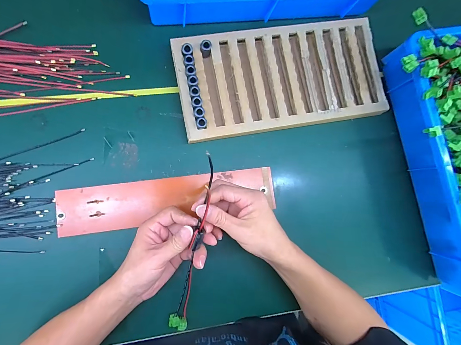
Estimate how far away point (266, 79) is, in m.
0.393
